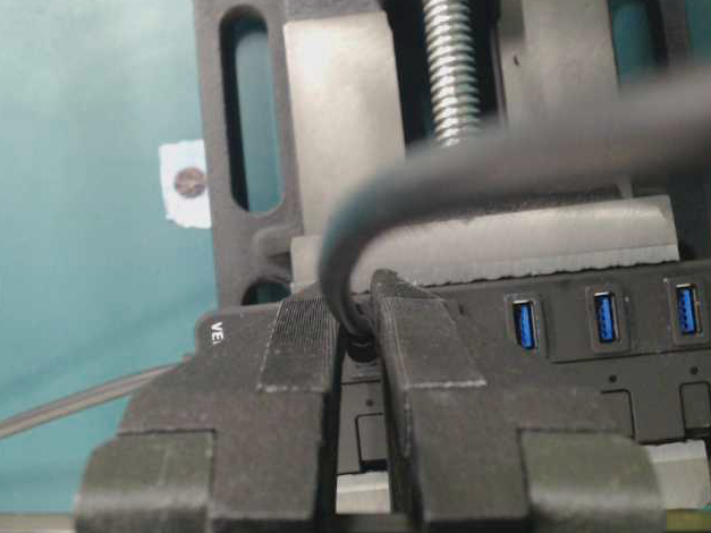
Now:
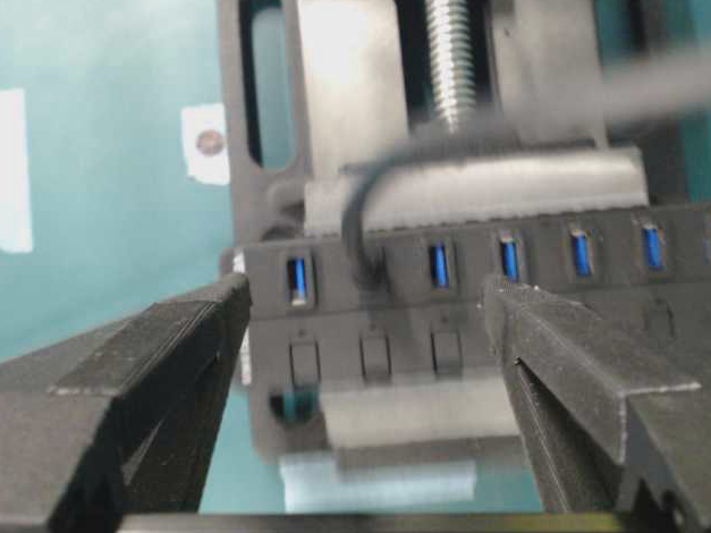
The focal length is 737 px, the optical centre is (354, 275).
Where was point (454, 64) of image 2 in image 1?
[457, 99]
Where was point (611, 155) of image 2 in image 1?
[636, 205]
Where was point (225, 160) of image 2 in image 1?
[206, 203]
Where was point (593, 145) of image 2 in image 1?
[617, 194]
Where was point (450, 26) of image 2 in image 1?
[453, 57]
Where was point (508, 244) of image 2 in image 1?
[522, 306]
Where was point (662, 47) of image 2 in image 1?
[688, 74]
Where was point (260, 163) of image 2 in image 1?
[245, 205]
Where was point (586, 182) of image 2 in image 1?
[609, 234]
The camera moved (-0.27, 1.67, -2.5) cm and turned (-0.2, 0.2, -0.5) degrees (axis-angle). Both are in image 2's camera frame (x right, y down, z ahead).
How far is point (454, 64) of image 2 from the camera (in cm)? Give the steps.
In image 1: (457, 99)
Lens distortion: small
Without the rotation = (457, 99) rotated by (0.2, -0.2, 0.5) degrees = (456, 97)
Shift in y = 97 - 64 = 33 px
Pixels from centre = 97 - 275 = -178 px
Depth = (focal length * move down - pixels from centre * move ahead) / shift = (737 * 1.67 - (-178) * (-2.5)) / 33 = (1230.79 - 445) / 33 = 785.79 / 33 = 23.8 cm
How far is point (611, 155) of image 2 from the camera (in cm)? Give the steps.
In image 1: (636, 205)
Lens distortion: small
Without the rotation = (636, 205) rotated by (0.2, -0.2, 0.5) degrees = (634, 205)
Shift in y = 205 - 155 = 50 px
Pixels from centre = 205 - 275 = -70 px
Depth = (focal length * move down - pixels from centre * move ahead) / shift = (737 * 1.67 - (-70) * (-2.5)) / 50 = (1230.79 - 175) / 50 = 1055.79 / 50 = 21.1 cm
